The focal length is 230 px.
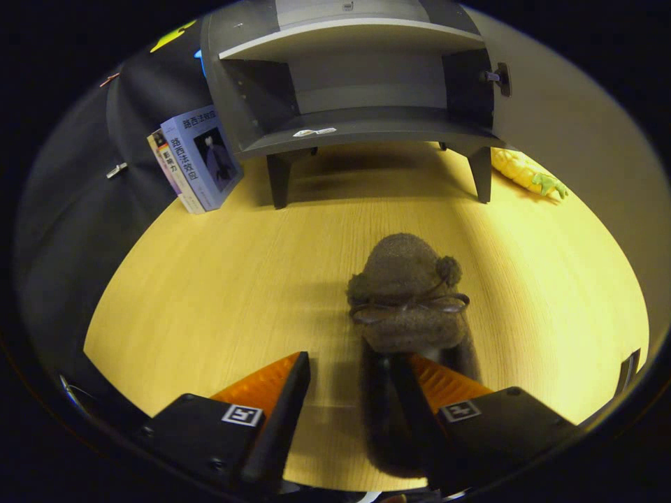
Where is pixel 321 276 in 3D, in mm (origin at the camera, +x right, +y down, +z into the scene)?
(-15, 31, 248)

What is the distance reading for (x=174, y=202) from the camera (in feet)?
1.684

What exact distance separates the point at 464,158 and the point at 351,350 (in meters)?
0.483

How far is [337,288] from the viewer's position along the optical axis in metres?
0.232

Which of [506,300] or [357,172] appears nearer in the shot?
[506,300]

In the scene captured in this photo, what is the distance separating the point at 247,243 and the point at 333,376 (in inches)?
9.18

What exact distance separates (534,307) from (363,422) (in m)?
0.209

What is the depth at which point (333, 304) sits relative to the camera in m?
0.219

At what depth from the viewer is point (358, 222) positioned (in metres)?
0.301

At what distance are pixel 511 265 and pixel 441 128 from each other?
0.209m

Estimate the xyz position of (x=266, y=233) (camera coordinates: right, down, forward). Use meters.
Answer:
(-0.099, -0.030, 0.319)

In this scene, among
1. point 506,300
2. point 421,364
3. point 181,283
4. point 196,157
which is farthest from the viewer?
point 196,157

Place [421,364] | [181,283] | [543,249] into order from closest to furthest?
[421,364]
[543,249]
[181,283]

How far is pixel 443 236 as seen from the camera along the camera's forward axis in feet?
0.844

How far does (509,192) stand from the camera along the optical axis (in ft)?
1.001

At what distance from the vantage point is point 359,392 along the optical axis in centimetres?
15.2

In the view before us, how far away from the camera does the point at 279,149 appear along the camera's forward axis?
10.03 inches

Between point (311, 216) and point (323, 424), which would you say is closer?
point (323, 424)

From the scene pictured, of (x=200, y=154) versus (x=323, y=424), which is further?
(x=200, y=154)

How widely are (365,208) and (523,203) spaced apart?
27.4 cm

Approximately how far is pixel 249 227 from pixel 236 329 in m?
0.187

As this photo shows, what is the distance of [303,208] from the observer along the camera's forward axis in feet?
1.135

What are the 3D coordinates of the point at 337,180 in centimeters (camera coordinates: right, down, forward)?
(0.3, -14.5, 39.1)
